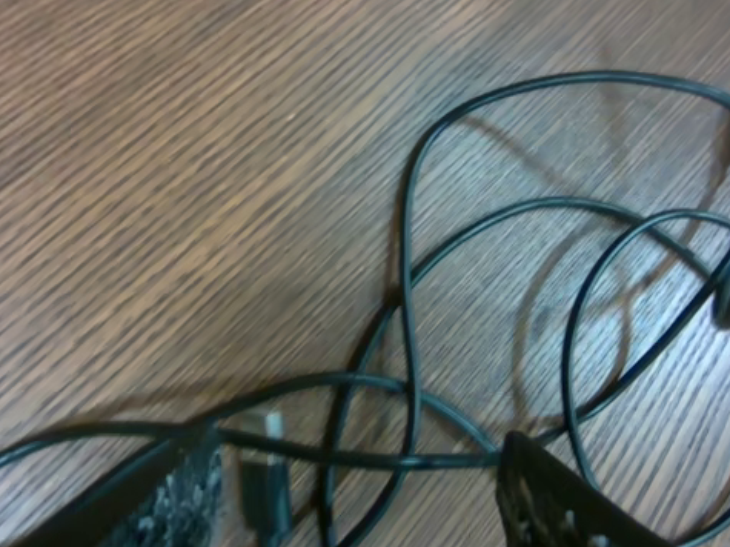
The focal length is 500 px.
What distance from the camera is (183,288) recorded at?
0.131 metres

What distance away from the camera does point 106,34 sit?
133 millimetres

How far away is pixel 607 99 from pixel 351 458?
0.158 m

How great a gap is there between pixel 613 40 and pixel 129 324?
0.197 metres

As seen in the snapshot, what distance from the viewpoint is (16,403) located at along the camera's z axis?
11.6cm

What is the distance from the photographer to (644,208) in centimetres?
18.4

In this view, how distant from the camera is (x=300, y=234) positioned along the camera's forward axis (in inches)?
5.60

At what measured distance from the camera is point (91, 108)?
0.424ft

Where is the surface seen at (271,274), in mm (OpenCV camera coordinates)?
(-26, 0, 138)

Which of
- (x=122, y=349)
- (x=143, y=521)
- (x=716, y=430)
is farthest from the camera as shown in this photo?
(x=716, y=430)

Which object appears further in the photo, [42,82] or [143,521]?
[42,82]

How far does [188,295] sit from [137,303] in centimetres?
1.2

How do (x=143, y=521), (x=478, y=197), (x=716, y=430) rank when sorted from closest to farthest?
(x=143, y=521), (x=478, y=197), (x=716, y=430)

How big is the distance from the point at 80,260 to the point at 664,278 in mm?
192

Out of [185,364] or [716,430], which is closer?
[185,364]

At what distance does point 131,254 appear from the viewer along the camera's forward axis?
128 mm

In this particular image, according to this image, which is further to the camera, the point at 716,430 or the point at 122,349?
the point at 716,430

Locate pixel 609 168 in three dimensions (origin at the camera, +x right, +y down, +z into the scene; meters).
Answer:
(0.090, -0.039, 0.182)

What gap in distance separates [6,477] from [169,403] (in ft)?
0.124

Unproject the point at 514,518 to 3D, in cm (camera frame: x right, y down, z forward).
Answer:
(2.6, 4.2, 8.5)

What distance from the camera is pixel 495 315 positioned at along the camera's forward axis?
15.9 cm

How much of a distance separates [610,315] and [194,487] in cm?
14.8

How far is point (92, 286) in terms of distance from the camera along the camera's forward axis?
12.4 centimetres
